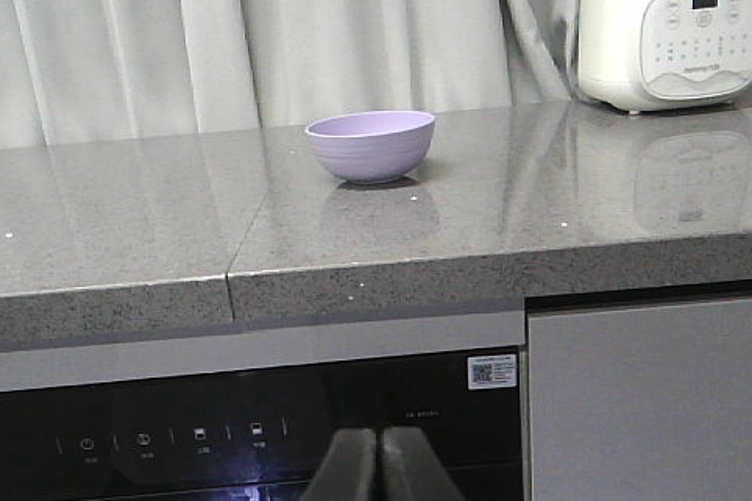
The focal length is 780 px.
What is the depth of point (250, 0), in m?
1.124
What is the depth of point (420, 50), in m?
1.158
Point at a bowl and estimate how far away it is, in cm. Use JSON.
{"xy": [368, 145], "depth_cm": 74.2}
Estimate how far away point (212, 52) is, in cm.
113.2
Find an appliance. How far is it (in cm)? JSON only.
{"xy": [670, 24], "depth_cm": 92.1}
